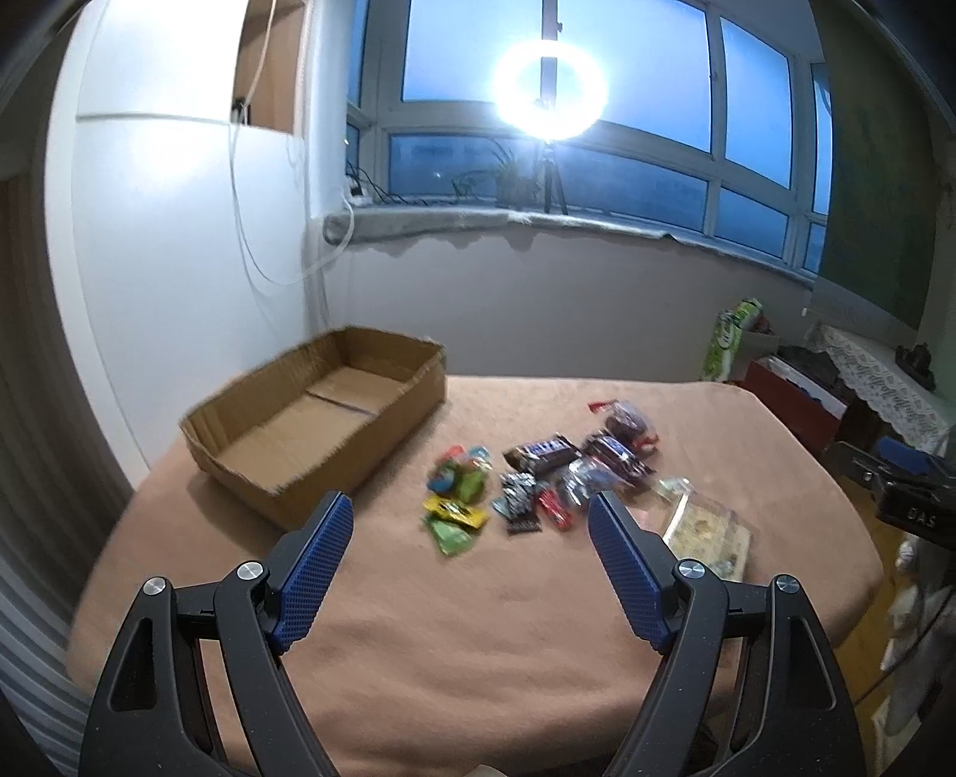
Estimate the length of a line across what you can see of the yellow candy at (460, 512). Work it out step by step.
Physical size ≈ 5.1 cm
Edge pixels: (424, 501), (486, 521)
Size in pixels = √((486 - 424)² + (521 - 501)²) = 65 px
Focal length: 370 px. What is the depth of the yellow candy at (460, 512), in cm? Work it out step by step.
Depth = focal length · physical size / size in pixels = 370 · 5.1 / 65 = 29.0 cm
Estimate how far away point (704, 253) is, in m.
0.779
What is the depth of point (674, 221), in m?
1.426
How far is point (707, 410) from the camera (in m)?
0.438
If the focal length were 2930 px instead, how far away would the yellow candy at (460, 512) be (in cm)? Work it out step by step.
Depth = focal length · physical size / size in pixels = 2930 · 5.1 / 65 = 229.9 cm
